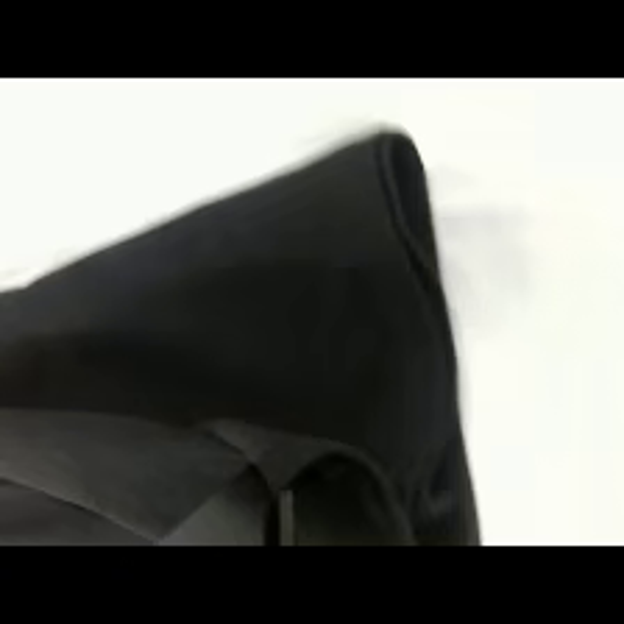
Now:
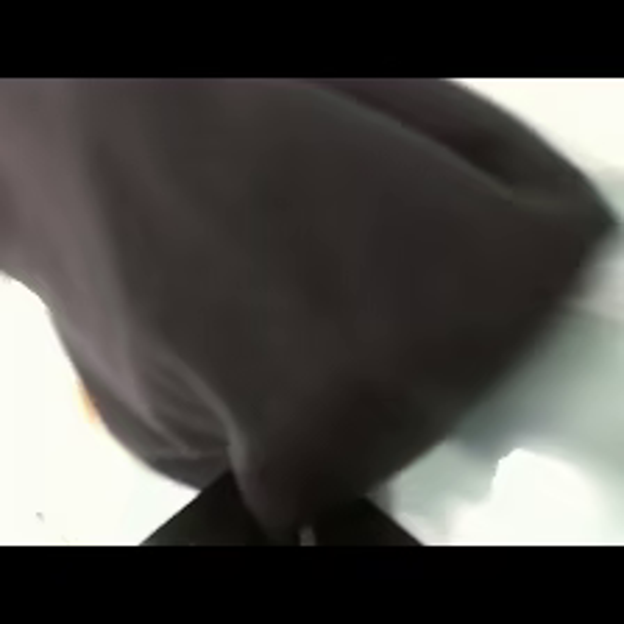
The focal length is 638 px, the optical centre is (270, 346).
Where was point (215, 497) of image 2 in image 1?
on the gripper
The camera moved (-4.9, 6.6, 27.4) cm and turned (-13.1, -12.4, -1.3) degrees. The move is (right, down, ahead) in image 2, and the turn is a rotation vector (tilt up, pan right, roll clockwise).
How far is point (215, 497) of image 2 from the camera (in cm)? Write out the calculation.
Same point in image 1: it moves with the camera, so can't triangulate
Estimated depth ≈ 15.2 cm
